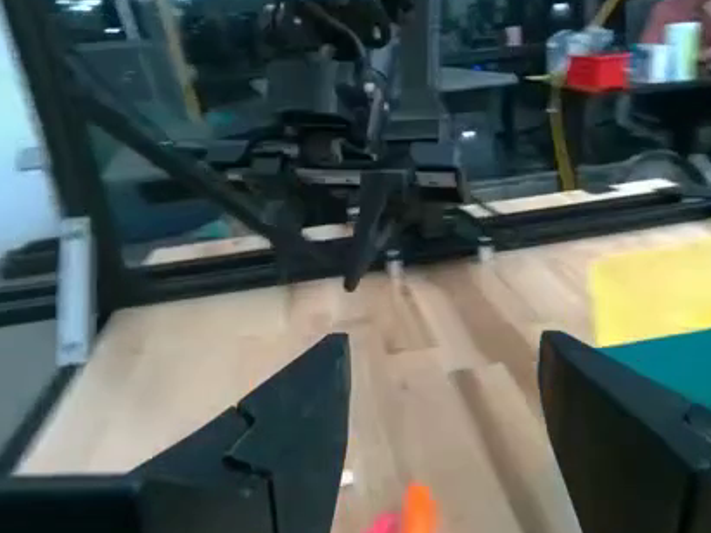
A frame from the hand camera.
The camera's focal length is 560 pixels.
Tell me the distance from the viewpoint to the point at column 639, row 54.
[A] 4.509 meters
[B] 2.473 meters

[B] 2.473 meters

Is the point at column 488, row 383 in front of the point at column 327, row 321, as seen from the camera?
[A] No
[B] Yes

[B] Yes

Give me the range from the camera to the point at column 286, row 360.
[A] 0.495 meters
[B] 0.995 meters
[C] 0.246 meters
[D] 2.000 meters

[A] 0.495 meters

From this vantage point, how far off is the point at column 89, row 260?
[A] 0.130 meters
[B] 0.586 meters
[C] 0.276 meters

[B] 0.586 meters

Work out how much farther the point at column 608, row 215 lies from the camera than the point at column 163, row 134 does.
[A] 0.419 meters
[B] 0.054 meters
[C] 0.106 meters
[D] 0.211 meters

[C] 0.106 meters

